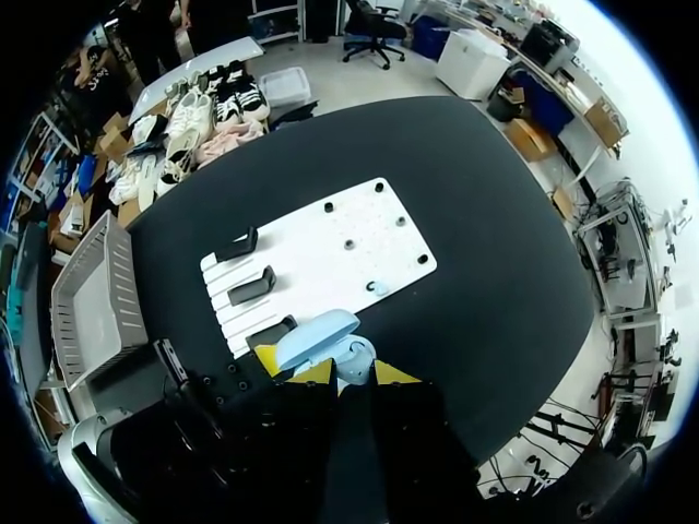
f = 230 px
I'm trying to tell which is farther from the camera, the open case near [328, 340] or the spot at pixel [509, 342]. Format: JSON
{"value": "spot at pixel [509, 342]"}

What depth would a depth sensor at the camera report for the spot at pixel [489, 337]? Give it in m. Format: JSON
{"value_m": 0.298}

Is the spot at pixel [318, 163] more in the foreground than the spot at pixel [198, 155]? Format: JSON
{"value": true}

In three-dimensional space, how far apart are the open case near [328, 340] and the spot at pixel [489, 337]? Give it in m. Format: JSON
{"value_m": 0.295}

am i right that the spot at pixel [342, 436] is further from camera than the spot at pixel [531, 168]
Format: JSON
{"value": false}

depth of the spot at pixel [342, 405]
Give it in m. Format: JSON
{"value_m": 0.262}

